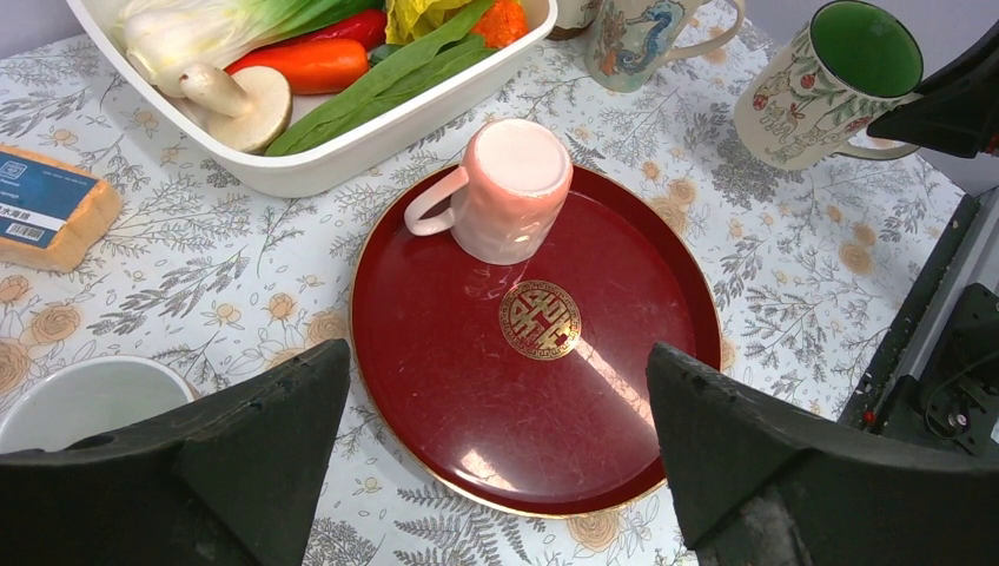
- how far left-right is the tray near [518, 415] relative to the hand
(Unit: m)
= 0.015 right
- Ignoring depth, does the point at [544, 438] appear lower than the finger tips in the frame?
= Yes
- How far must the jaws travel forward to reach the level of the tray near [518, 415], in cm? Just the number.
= 9.0
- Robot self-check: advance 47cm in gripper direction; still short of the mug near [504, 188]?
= No
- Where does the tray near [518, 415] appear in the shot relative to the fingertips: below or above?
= Below
